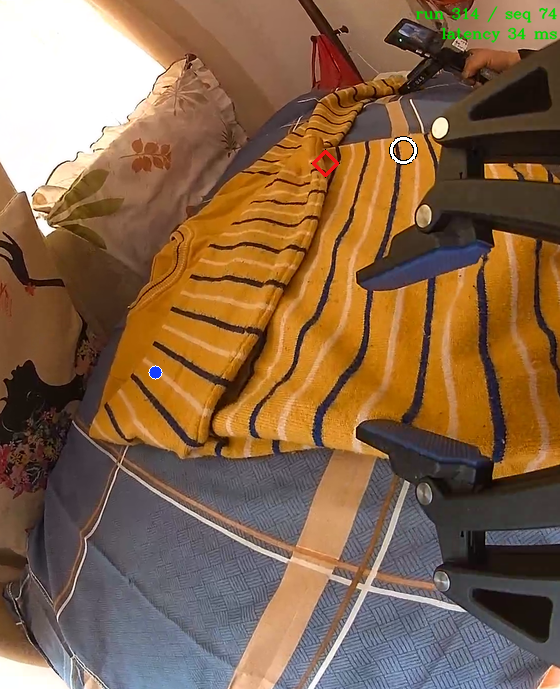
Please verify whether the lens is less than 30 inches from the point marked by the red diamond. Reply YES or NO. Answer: YES
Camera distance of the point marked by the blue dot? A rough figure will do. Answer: 10 inches
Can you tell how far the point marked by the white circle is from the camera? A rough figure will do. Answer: 11 inches
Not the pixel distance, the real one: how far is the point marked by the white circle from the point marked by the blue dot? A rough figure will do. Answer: 14 inches
